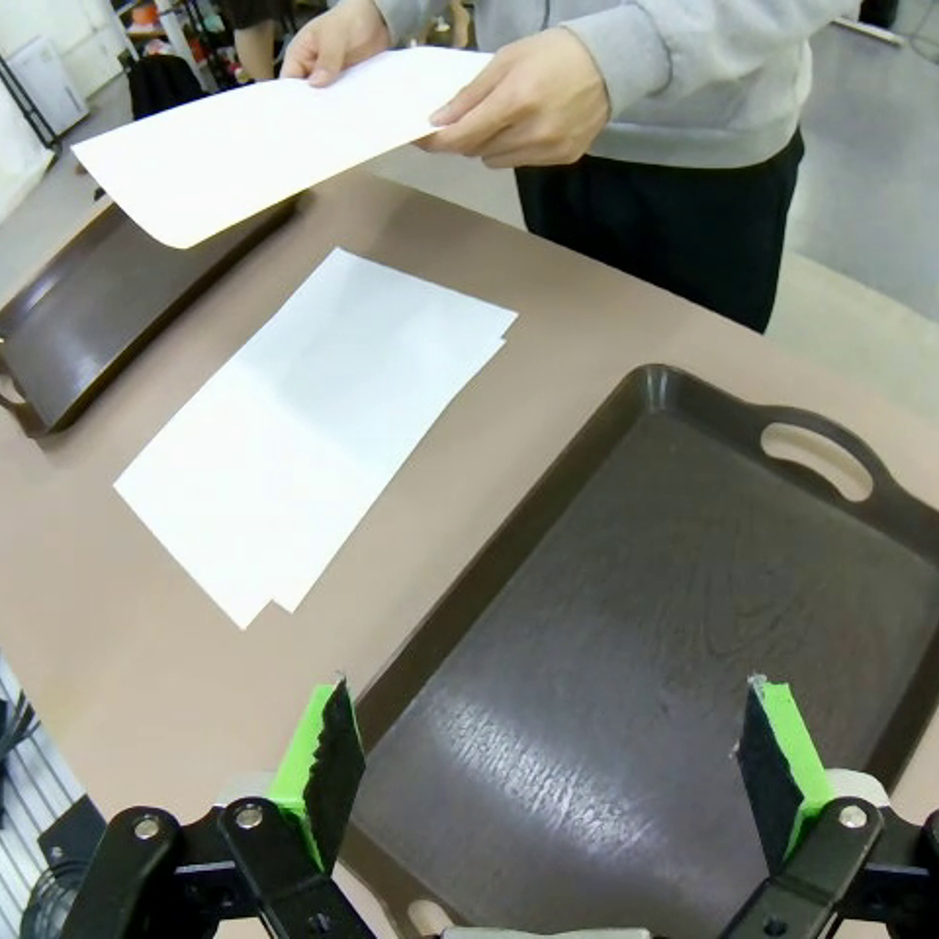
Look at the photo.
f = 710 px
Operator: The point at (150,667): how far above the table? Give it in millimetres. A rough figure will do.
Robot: 0
